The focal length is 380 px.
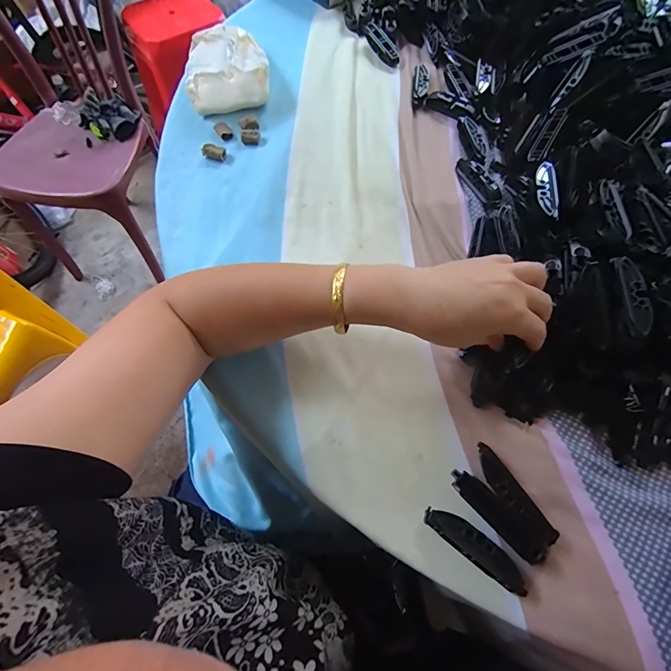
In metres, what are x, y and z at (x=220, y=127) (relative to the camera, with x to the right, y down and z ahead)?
(-0.148, -0.269, 0.486)

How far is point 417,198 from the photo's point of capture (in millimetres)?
429

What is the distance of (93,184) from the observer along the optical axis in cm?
107.8

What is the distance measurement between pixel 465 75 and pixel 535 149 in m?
0.177

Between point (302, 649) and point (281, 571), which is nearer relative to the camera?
point (302, 649)

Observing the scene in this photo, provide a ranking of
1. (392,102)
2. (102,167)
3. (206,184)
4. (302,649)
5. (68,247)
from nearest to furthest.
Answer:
(302,649)
(206,184)
(392,102)
(102,167)
(68,247)

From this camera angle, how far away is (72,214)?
1629mm

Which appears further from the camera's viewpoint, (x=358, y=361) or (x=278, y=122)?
(x=278, y=122)

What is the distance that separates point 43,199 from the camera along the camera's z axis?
3.390ft

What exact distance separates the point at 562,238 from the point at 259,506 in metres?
0.412

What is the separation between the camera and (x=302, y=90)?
0.520m

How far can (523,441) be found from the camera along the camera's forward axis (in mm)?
313

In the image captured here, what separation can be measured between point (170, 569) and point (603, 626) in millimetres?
300

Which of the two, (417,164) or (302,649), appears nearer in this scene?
(302,649)

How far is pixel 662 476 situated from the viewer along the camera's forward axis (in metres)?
0.306

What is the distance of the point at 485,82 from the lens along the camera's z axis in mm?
482

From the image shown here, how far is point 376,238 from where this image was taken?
1.351ft

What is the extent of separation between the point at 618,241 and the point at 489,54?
346 millimetres

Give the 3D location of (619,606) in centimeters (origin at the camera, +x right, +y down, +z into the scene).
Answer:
(20.2, 19.2, 26.7)

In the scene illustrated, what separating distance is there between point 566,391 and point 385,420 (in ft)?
0.516

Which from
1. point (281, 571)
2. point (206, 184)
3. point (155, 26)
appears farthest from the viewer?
point (155, 26)

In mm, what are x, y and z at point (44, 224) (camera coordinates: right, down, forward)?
(-1221, -463, 1575)

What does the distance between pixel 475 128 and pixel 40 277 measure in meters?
1.627
